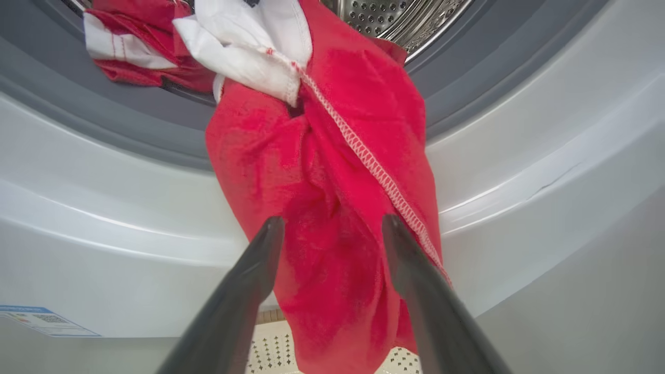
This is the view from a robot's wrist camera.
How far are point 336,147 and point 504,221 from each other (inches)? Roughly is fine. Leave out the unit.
7
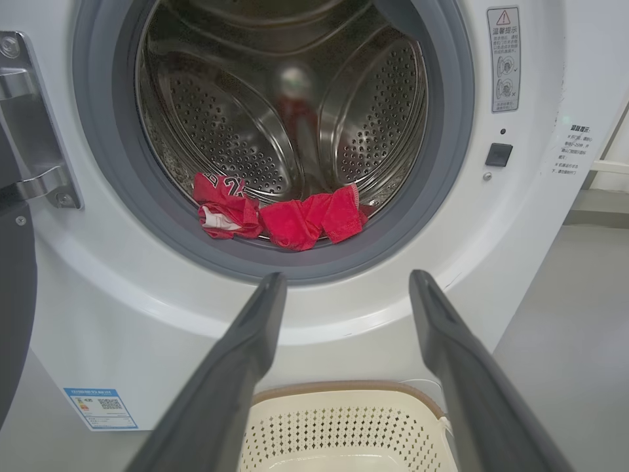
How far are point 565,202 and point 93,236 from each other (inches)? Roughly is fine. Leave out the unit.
19
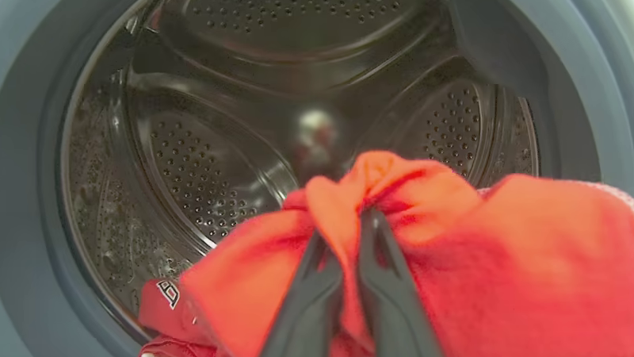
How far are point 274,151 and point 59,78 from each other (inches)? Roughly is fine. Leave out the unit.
13
